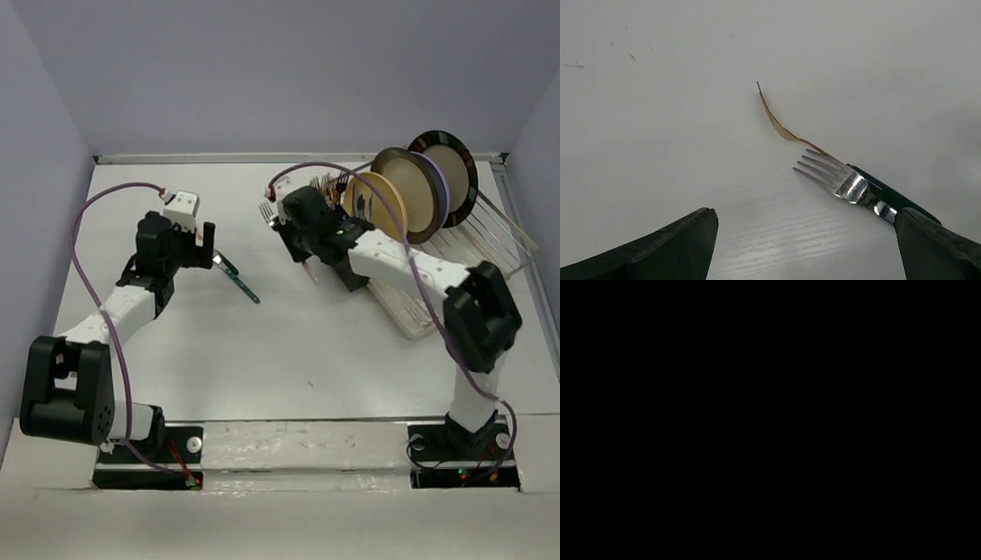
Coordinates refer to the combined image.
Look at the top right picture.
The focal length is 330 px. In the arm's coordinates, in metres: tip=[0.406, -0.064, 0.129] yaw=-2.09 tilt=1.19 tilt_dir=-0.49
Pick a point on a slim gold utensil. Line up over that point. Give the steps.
Slim gold utensil: at (784, 132)
Where the gripper would land: (822, 241)
Offset right in the picture ≈ -0.031 m
Offset up in the picture ≈ 0.091 m
Picture right, in the arm's axes = (cos(yaw), sin(yaw)) = (cos(-2.09), sin(-2.09)) = (-0.496, -0.868)
Picture up, in the arm's axes = (-sin(yaw), cos(yaw)) = (0.868, -0.496)
Move = offset right × picture right + offset up × picture up = -0.031 × (-0.496, -0.868) + 0.091 × (0.868, -0.496) = (0.094, -0.018) m
Target = tip + move = (0.406, -0.064) + (0.094, -0.018) = (0.500, -0.082) m
Distance to move = √(0.094² + (-0.018)²) = 0.096 m
Lined up to begin with (within 0.02 m)? 0.096 ≥ 0.02, so no
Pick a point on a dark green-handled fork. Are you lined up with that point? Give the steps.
Dark green-handled fork: at (841, 178)
Where the gripper would land: (822, 241)
Offset right in the picture ≈ 0.016 m
Offset up in the picture ≈ 0.050 m
Picture right, in the arm's axes = (cos(yaw), sin(yaw)) = (cos(-2.09), sin(-2.09)) = (-0.496, -0.868)
Picture up, in the arm's axes = (-sin(yaw), cos(yaw)) = (0.868, -0.496)
Move = offset right × picture right + offset up × picture up = 0.016 × (-0.496, -0.868) + 0.050 × (0.868, -0.496) = (0.035, -0.039) m
Target = tip + move = (0.406, -0.064) + (0.035, -0.039) = (0.441, -0.103) m
Distance to move = √(0.035² + (-0.039)²) = 0.052 m
Lined up (within 0.02 m)? 0.052 ≥ 0.02, so no
